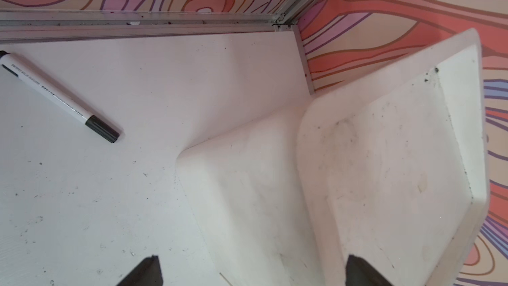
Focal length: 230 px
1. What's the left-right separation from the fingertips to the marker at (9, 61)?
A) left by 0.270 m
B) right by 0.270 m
A)
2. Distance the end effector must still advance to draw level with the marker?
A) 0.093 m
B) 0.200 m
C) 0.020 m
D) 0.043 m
B)
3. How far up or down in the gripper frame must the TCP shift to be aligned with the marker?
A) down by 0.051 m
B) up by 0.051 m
B)
